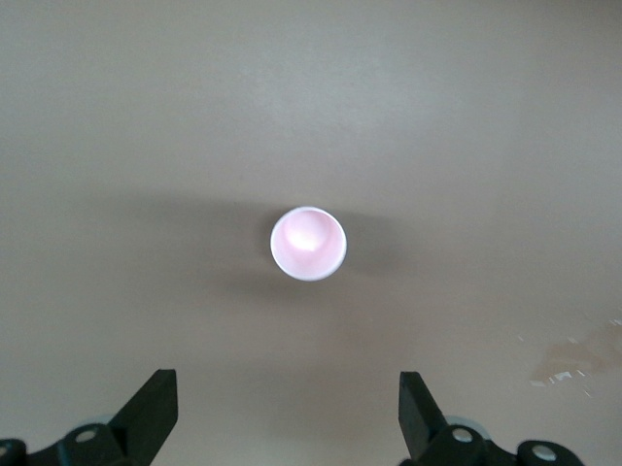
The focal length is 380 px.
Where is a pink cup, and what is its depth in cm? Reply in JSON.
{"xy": [307, 240], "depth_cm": 44.9}
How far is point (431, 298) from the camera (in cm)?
49.5
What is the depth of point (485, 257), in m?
0.486
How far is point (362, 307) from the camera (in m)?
0.494
